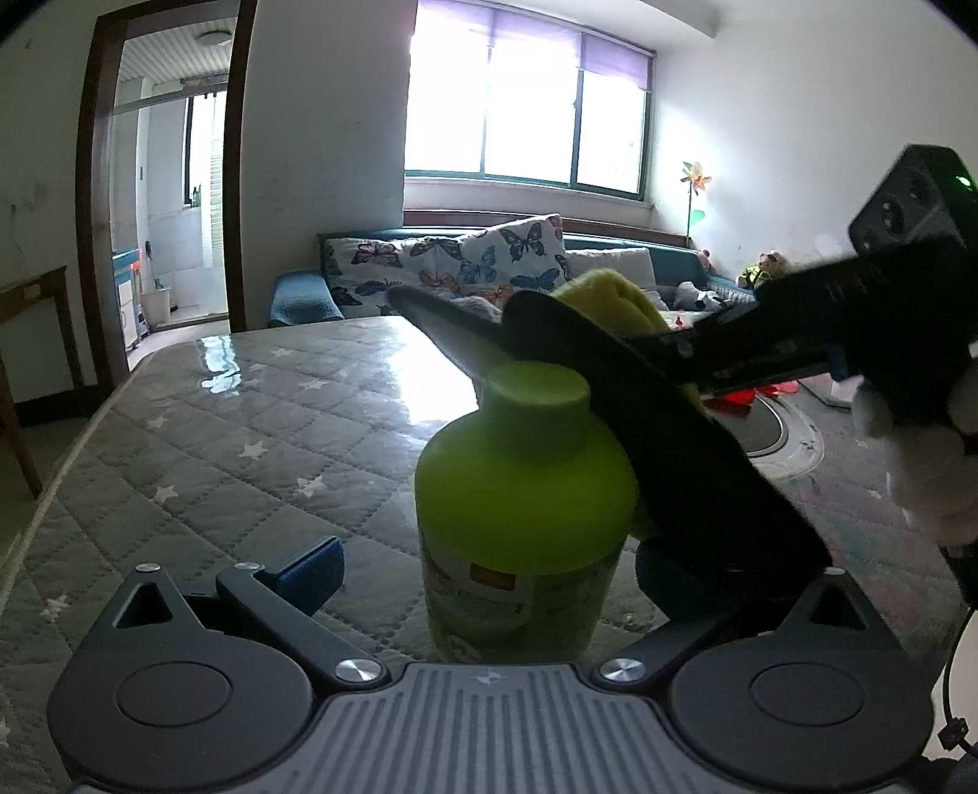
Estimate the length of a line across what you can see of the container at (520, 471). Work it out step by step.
True size ≈ 5.5 cm
Edges: (416, 513), (634, 513)
Size in the image = 634 − 416 = 218 px
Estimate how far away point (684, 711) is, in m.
0.050
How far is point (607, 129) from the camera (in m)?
2.614
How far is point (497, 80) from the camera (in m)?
2.225
